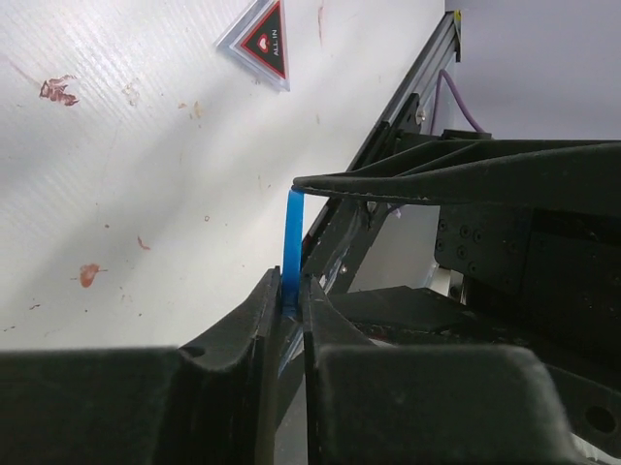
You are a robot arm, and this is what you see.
The depth of the point at (545,341) is 0.14 m.
From where the picture was taken, the point at (67,51) is about 0.17 m away.
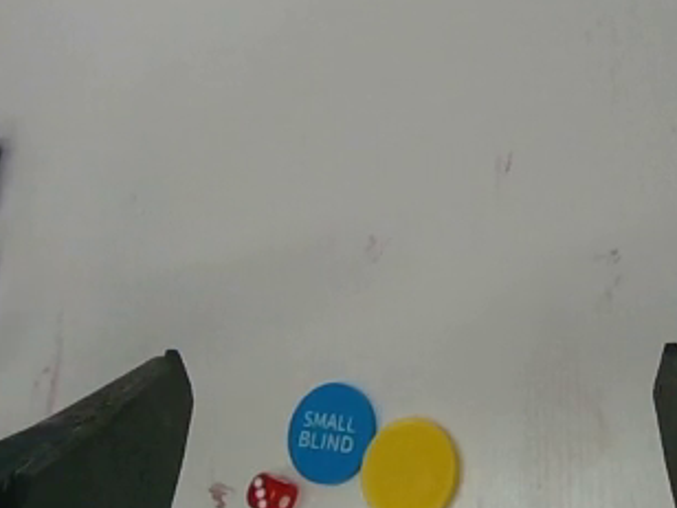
The depth of the point at (469,280) is 0.42 m.
From where the picture was taken, the point at (260,385) is about 0.47 m away.
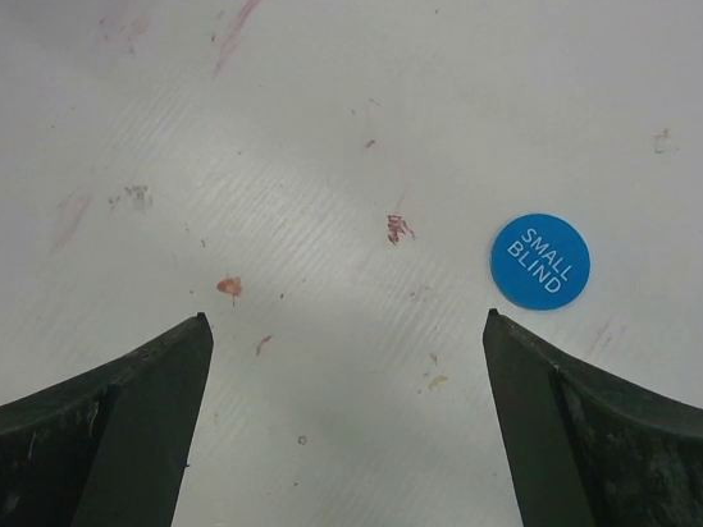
The depth of the point at (553,128) is 0.27 m.
From where the picture was taken, the point at (40,74) is about 0.29 m away.
